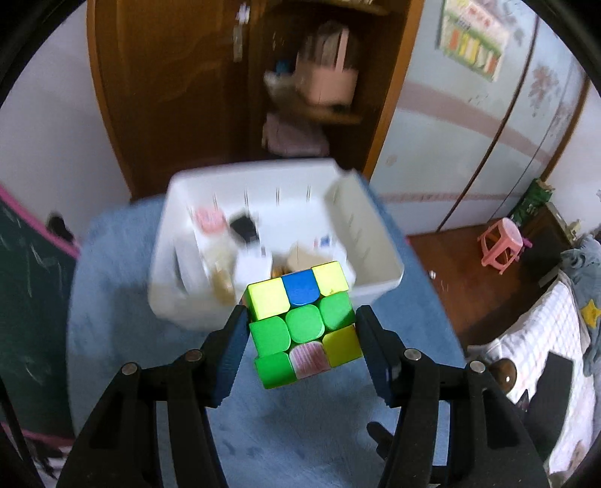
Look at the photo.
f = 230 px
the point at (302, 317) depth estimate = 4.5in.
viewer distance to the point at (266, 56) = 31.6in.
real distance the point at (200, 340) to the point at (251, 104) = 45.3in.
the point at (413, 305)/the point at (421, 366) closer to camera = The point at (421, 366).
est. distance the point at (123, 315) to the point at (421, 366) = 15.1in.
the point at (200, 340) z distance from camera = 10.8in.
